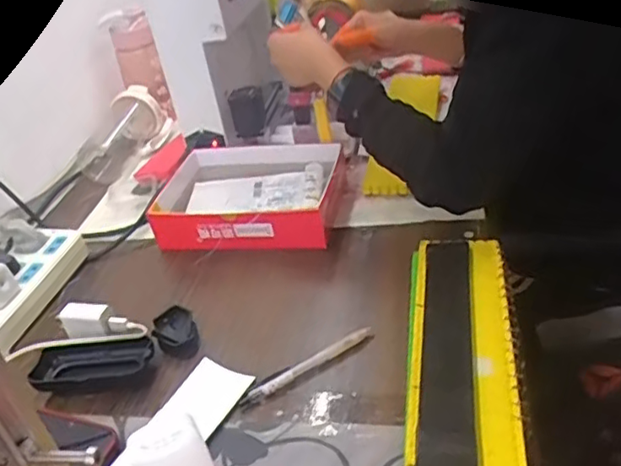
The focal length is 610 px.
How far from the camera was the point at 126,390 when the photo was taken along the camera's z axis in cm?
55.3

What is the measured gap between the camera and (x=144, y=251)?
0.749 m

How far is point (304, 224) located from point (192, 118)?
285 mm

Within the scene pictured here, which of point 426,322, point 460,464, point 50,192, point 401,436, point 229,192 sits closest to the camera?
point 460,464

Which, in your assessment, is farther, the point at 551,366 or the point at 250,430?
the point at 551,366

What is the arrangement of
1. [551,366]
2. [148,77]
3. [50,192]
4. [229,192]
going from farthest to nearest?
[148,77]
[50,192]
[229,192]
[551,366]

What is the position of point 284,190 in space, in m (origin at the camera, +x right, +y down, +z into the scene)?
(-0.032, -0.053, 0.757)

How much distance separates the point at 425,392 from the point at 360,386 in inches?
3.00

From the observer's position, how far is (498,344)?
495mm

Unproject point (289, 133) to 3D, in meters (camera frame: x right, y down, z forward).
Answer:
(-0.029, -0.137, 0.851)

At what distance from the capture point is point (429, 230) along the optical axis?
2.277 feet

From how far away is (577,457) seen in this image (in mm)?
776

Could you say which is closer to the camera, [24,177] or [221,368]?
[221,368]

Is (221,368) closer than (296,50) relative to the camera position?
Yes

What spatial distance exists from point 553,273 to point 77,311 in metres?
0.538

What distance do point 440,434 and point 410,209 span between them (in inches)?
12.09

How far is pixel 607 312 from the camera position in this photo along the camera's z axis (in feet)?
2.260

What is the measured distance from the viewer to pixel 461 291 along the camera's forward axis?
0.552m

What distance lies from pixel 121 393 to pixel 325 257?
0.248m

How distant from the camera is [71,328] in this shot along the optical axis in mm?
610

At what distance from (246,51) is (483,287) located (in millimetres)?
596

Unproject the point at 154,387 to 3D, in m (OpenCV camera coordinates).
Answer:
(-0.142, 0.141, 0.560)

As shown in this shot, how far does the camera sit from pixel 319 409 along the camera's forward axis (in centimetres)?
50.6
